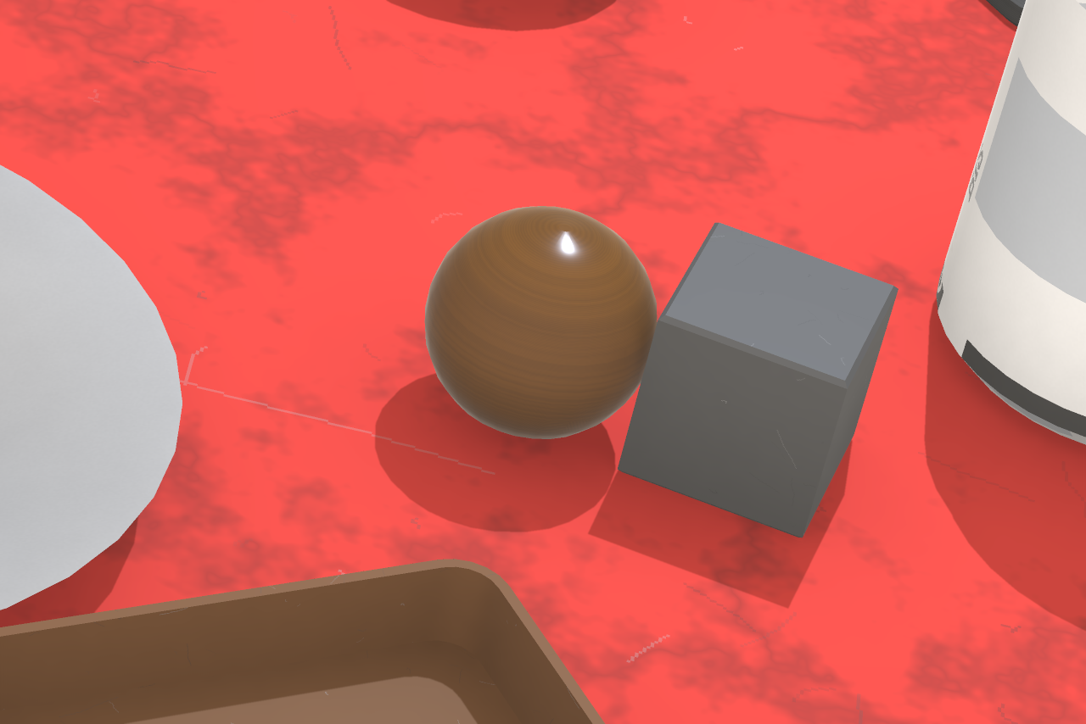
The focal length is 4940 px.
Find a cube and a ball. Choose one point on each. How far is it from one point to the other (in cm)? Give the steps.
Cube: pixel (757, 379), depth ~ 104.4 cm
Ball: pixel (540, 322), depth ~ 103.9 cm
Difference across the image ~ 4.7 cm
Depth difference = 104.4 - 103.9 = 0.5 cm
Total distance = sqrt(difference across the image**2 + depth difference**2) = sqrt(4.7**2 + 0.5**2) = 4.7 cm
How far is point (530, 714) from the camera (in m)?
0.99
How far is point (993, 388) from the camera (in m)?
1.11
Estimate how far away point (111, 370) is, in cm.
103.7
